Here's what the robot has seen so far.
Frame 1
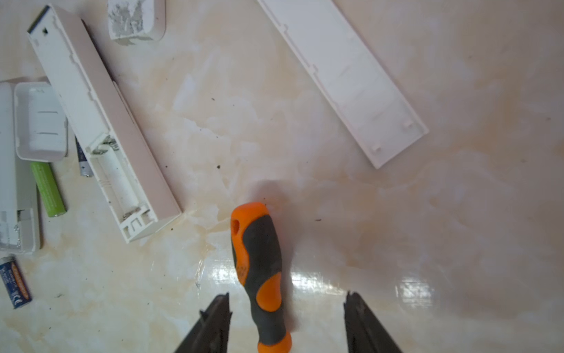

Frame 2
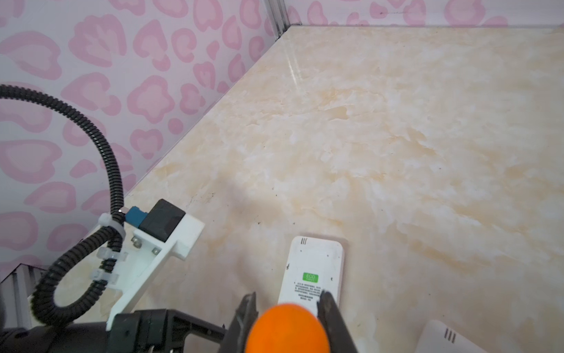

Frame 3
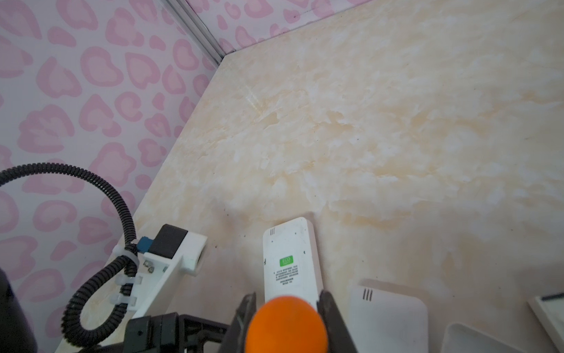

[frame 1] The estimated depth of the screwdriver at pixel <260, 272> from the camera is twelve centimetres.
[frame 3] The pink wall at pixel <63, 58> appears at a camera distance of forty-three centimetres.
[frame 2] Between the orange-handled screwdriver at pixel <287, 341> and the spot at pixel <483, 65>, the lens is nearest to the orange-handled screwdriver at pixel <287, 341>.
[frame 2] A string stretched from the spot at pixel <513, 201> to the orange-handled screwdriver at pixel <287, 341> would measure twenty-six centimetres.
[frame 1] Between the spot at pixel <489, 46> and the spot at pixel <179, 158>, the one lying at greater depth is the spot at pixel <179, 158>.
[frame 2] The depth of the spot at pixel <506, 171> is twenty-three centimetres.
